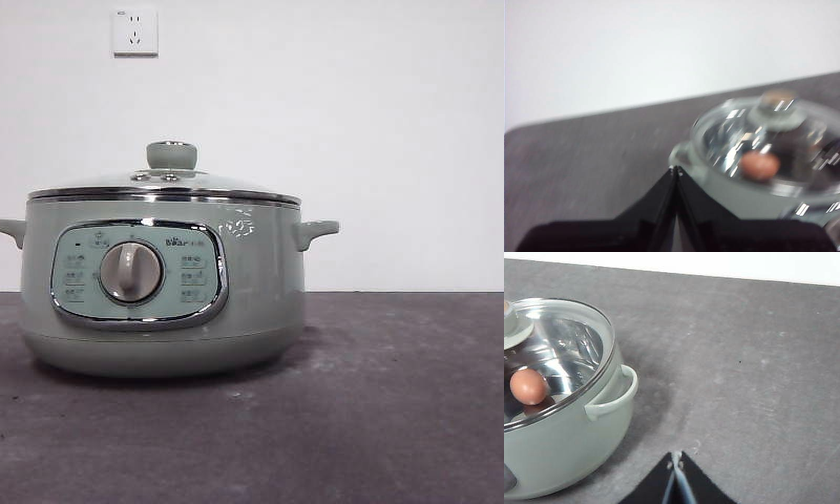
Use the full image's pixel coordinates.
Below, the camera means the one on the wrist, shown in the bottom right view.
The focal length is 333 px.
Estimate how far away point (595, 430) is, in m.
0.364
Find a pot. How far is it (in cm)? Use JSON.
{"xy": [545, 442], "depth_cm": 32.9}
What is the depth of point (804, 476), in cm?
39.8
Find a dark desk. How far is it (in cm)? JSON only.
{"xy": [789, 367], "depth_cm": 53.2}
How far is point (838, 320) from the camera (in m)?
0.608
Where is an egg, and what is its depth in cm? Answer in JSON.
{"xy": [528, 386], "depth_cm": 41.9}
